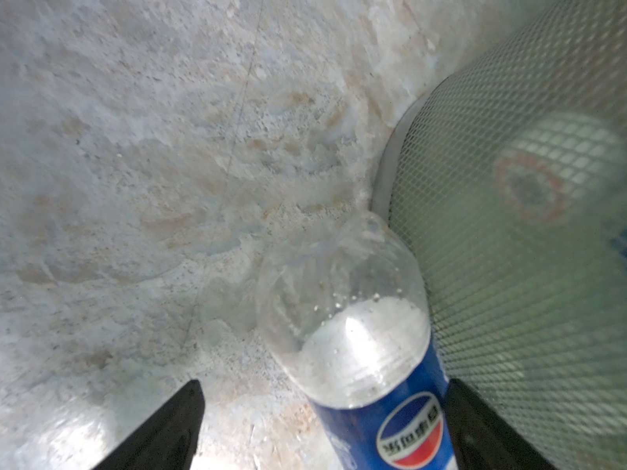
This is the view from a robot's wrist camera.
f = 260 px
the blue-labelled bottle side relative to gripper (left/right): right
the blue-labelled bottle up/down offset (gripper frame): up: 0.021 m
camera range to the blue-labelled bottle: 0.082 m
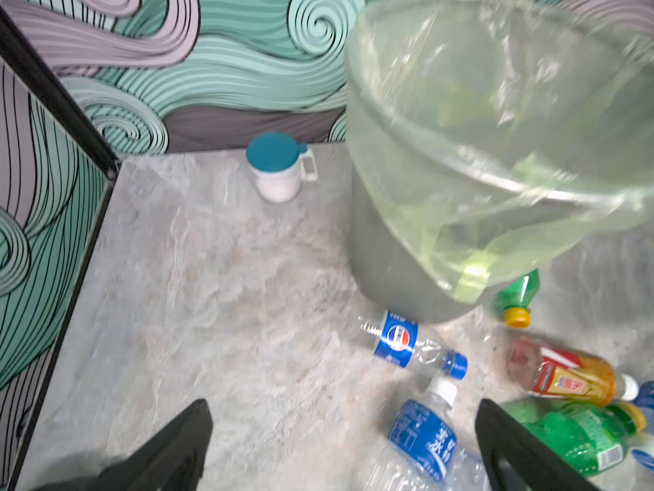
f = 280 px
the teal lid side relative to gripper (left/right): left
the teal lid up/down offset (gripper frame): up: 0.025 m
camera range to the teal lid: 0.449 m
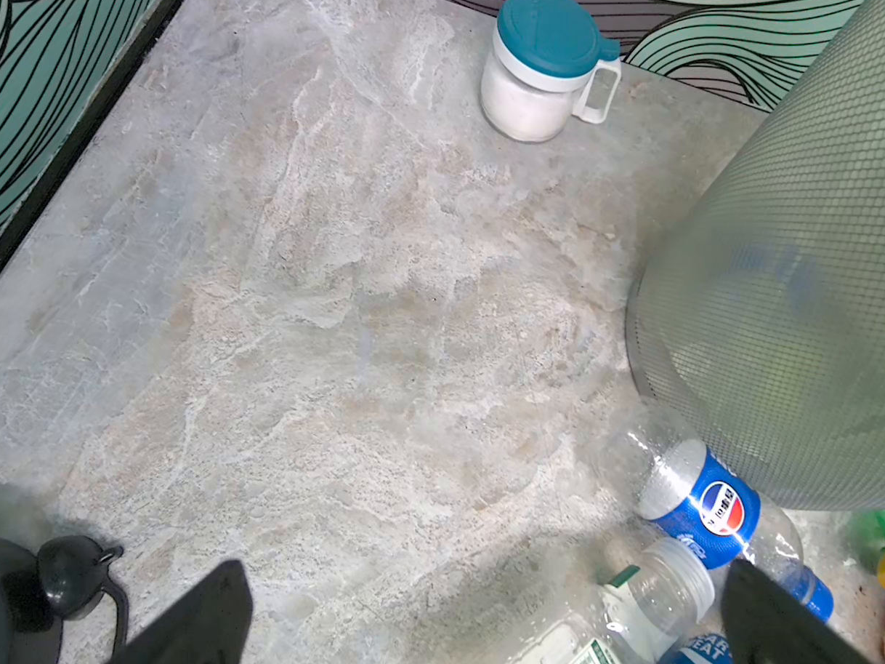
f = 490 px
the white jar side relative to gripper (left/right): right
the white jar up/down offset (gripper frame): up: 0.074 m
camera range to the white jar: 0.368 m
